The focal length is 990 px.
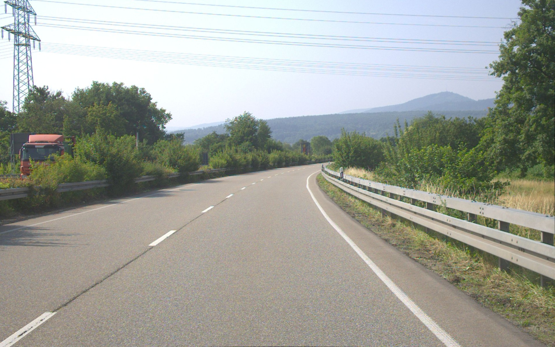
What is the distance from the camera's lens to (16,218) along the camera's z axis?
2760 cm

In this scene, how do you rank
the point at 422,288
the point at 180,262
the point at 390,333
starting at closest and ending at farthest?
the point at 390,333 → the point at 422,288 → the point at 180,262

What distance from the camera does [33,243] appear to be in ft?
62.2

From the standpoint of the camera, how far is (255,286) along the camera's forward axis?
12.4 metres

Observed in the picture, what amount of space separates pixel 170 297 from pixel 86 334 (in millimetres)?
2621

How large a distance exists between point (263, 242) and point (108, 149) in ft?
83.4

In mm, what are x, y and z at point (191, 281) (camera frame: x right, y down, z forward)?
(-1092, 1443, 12874)

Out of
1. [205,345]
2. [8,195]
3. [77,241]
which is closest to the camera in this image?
[205,345]

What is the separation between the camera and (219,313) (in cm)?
1012

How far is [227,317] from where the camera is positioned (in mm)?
9839

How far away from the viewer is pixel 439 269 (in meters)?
14.8

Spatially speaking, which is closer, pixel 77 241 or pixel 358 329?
pixel 358 329

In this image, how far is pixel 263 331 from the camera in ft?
29.9

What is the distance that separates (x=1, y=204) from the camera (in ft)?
89.8

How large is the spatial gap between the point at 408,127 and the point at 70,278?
130ft

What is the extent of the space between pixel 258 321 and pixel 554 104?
2265 inches

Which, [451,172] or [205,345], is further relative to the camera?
[451,172]

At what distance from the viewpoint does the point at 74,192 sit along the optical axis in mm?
35592

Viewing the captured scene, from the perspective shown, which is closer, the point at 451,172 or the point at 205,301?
the point at 205,301

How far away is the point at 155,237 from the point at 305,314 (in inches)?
421

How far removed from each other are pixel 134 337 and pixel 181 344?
525 mm

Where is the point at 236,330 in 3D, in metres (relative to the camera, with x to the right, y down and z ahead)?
(-0.36, 1.46, 9.08)

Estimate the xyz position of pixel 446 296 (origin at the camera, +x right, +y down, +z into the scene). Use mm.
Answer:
(1978, 1456, 11481)
